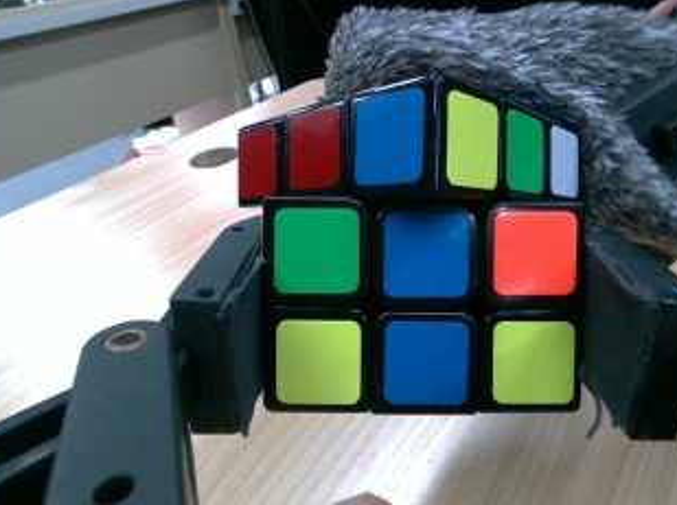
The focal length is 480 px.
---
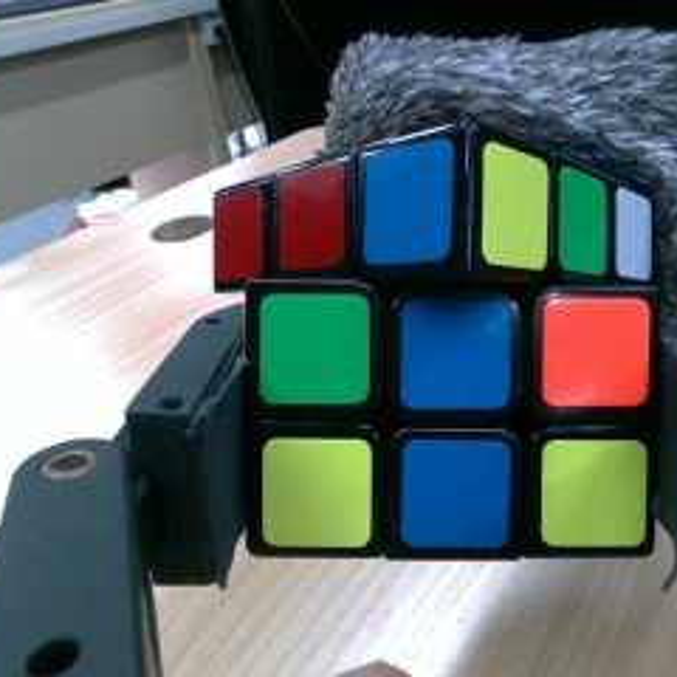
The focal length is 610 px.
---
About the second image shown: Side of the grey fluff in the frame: right.
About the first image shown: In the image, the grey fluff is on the right.
